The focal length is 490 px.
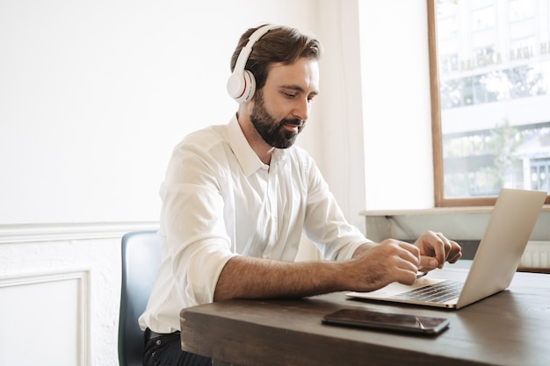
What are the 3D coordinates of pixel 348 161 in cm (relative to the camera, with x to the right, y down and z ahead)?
(42, -12, 276)

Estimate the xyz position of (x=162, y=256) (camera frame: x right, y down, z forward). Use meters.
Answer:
(-0.31, 0.20, 1.33)

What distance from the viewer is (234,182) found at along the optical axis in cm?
132

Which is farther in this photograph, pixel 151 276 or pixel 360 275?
pixel 151 276

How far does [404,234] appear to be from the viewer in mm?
2641

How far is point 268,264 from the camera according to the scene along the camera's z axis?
934mm

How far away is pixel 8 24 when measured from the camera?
1578 millimetres

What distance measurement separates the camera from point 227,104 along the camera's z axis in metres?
2.35

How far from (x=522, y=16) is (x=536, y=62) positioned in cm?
28

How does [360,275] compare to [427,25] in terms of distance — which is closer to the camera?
[360,275]

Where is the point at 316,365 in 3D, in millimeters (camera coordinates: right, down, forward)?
(54, 236, 628)

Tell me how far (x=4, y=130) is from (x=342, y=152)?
1.76 m

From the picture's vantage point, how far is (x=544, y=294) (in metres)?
0.94

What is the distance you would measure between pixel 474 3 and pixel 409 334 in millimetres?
2742

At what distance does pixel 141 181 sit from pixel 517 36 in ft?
7.11

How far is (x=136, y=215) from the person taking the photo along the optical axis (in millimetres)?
1911

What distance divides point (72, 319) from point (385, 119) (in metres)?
1.94

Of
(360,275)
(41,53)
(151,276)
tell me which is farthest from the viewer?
(41,53)

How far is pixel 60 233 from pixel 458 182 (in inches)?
86.6

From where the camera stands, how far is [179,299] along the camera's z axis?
1.19 m

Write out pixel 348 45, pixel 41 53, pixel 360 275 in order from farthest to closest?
pixel 348 45
pixel 41 53
pixel 360 275

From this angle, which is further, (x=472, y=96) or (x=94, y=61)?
(x=472, y=96)

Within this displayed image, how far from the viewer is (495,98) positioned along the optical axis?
274 cm
